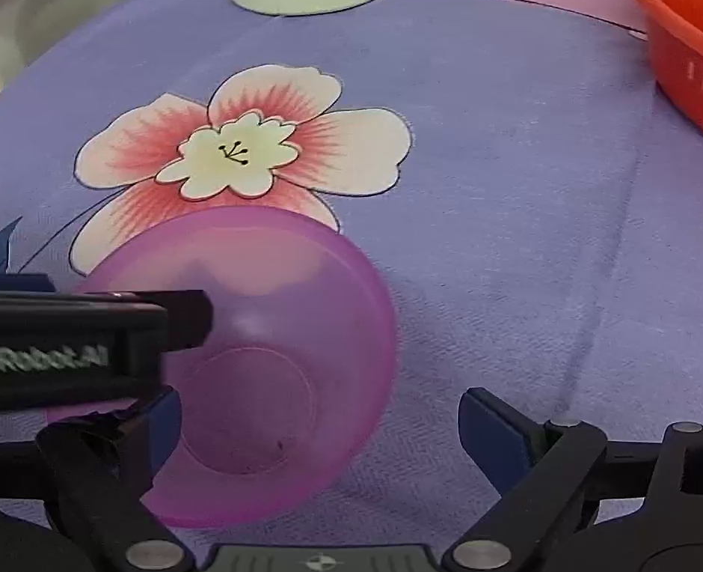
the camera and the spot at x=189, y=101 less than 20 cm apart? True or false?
false

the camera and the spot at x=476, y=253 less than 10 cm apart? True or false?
false

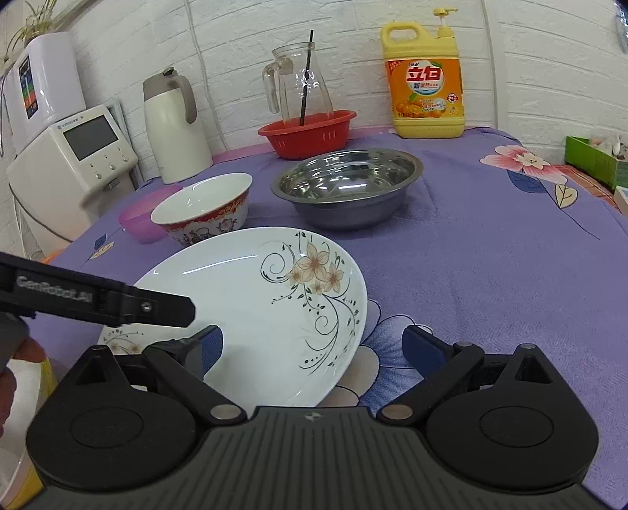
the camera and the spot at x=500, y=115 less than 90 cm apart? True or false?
true

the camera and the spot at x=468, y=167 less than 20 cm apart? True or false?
false

